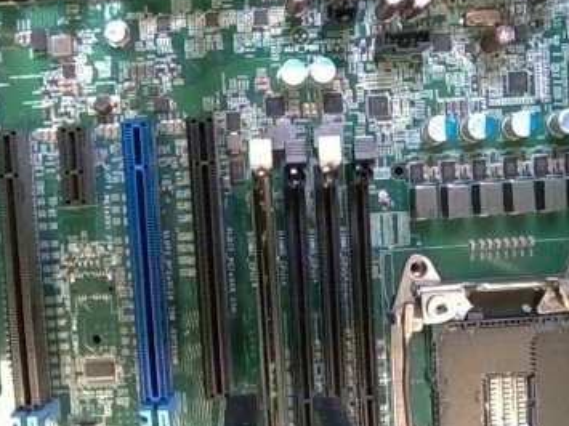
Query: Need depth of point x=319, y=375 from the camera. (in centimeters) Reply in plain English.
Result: Point x=319, y=375 is at a depth of 20.9cm.
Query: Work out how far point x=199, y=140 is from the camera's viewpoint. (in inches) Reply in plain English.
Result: In this image, the depth of point x=199, y=140 is roughly 8.0in.
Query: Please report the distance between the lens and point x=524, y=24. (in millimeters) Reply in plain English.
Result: In this image, the depth of point x=524, y=24 is roughly 214mm.
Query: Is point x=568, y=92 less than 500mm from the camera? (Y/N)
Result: Y.
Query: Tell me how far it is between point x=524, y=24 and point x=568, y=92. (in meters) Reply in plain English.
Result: The distance separating point x=524, y=24 and point x=568, y=92 is roughly 0.026m.
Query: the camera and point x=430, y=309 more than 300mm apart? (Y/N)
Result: N.
